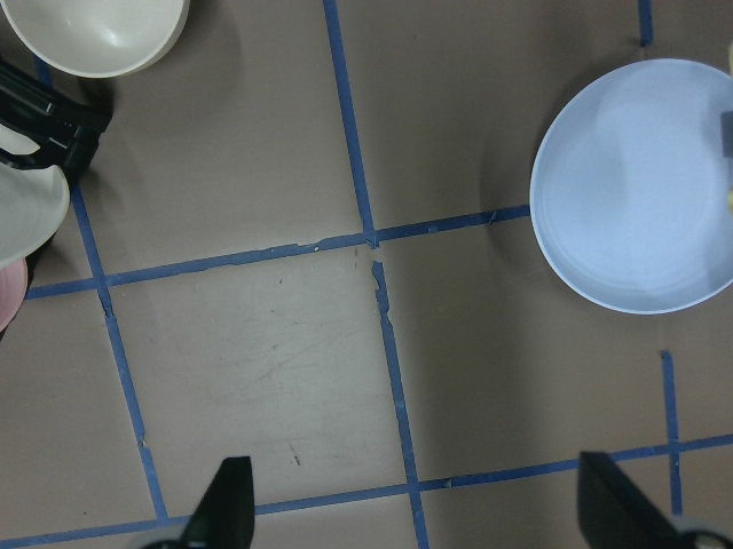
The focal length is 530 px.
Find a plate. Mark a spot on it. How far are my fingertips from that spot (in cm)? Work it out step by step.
Where the fingertips would meet: at (410, 466), depth ≈ 16.0 cm
Plate: at (632, 220), depth ≈ 44.4 cm
Ahead = object depth - fingertip depth = 44.4 - 16.0 = 28.4 cm
Right of the fingertips ≈ 20.8 cm
Down from the fingertips ≈ -10.5 cm
Straight-line distance = √(ahead² + right² + down²) = √(28.4² + 20.8² + (-10.5)²) = 36.7 cm
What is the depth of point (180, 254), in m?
0.460
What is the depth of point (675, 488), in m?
0.495
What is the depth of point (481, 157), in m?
0.441
